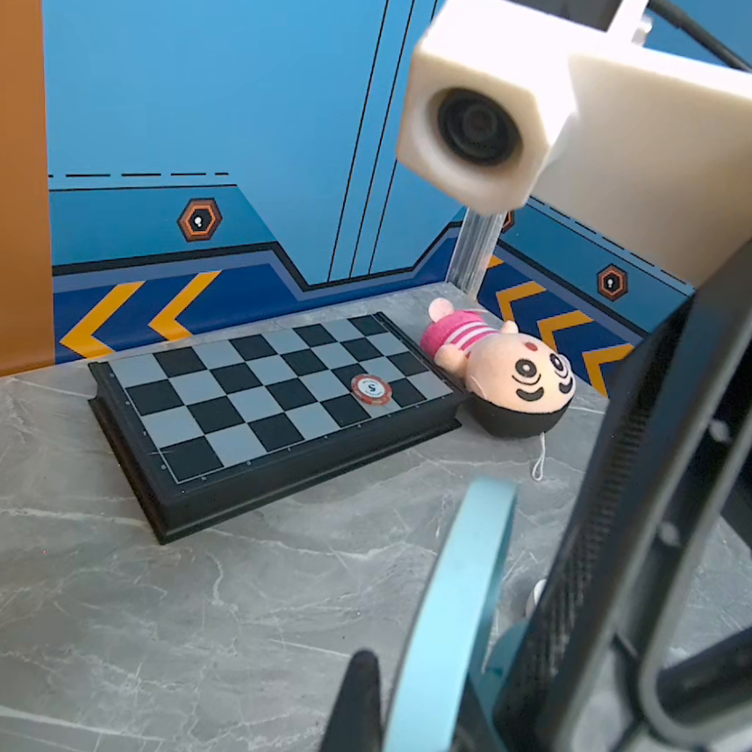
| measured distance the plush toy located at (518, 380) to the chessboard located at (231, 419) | 27.3 cm |
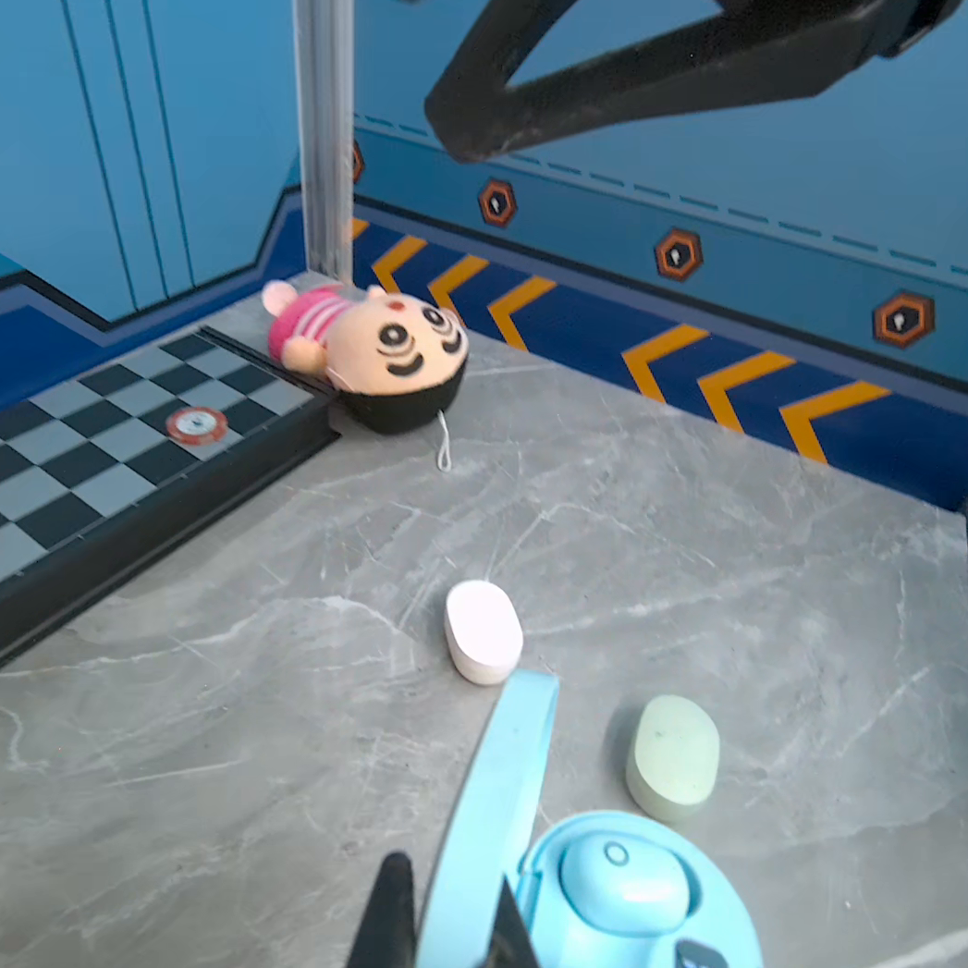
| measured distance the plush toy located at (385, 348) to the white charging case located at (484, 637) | 22.6 cm |
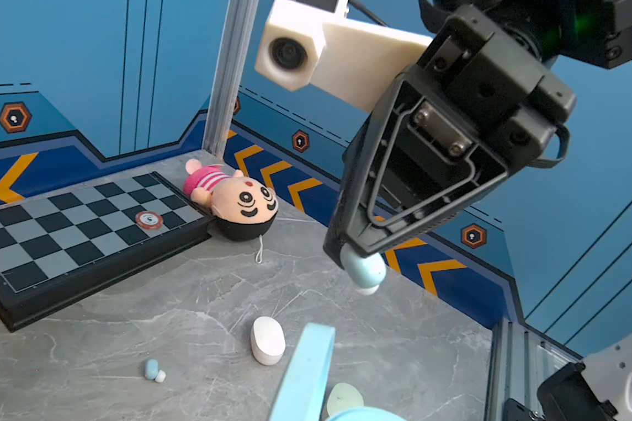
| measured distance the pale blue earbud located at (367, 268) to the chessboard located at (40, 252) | 43.4 cm |
